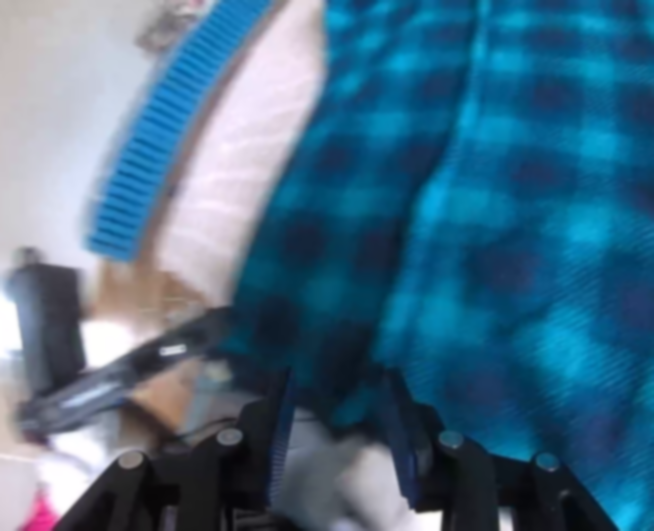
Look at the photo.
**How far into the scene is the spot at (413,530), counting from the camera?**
about 0.23 m

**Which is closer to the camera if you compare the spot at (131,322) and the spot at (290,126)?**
the spot at (290,126)

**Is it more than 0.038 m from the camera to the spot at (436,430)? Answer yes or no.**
yes

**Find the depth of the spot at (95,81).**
about 1.65 m

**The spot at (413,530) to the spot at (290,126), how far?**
about 0.40 m

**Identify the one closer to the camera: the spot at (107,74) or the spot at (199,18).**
the spot at (199,18)

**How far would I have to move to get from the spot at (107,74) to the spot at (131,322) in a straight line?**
about 1.82 m

